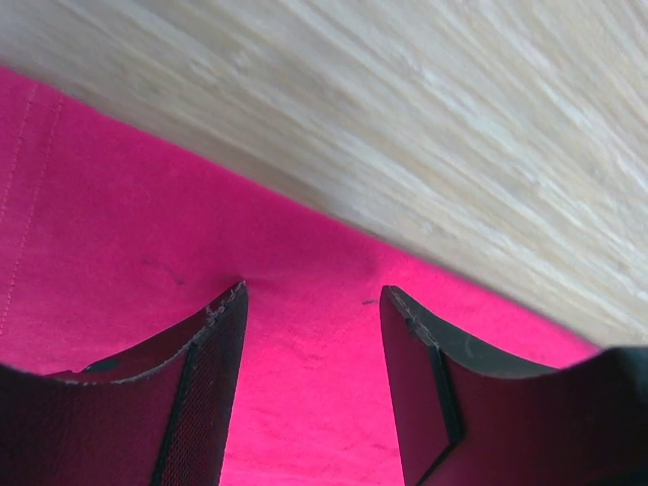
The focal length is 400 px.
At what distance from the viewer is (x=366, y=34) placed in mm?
132

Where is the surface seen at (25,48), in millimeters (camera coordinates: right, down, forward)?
(-81, -53, 106)

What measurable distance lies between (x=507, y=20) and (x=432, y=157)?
5.6 centimetres

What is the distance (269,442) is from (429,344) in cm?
12.7

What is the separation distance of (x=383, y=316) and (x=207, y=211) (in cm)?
7.2

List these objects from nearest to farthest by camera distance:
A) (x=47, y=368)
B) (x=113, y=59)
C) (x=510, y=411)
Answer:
(x=510, y=411) → (x=113, y=59) → (x=47, y=368)

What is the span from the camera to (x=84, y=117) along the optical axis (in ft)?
0.379

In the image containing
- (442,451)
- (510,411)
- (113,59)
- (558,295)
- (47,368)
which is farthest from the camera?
(558,295)

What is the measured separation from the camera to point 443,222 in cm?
17.1

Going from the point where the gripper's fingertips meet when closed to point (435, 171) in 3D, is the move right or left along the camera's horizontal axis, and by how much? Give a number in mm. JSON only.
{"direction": "right", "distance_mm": 48}

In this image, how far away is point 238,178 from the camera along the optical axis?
136 millimetres

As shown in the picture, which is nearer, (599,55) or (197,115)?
(197,115)

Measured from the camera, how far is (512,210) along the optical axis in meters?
0.182

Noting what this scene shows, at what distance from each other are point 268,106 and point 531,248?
143mm

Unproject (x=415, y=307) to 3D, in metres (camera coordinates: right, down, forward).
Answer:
(0.027, 0.019, 0.119)

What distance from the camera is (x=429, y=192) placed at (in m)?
0.163

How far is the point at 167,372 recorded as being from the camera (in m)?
0.072

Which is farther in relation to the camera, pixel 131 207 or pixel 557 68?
pixel 557 68

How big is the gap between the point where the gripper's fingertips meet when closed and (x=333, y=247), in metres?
0.020

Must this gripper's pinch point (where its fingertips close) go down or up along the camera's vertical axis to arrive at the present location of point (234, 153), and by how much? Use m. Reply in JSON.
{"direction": "up", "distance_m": 0.049}

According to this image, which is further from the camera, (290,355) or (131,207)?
(290,355)

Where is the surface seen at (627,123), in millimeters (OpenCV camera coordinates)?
(141, -57, 184)

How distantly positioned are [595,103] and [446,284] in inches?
4.06

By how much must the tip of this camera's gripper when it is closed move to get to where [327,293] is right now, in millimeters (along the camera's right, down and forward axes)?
(4, 1, 14)

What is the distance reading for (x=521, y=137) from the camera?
6.61 inches

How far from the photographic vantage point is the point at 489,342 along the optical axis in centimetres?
20.6

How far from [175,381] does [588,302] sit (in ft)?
0.764
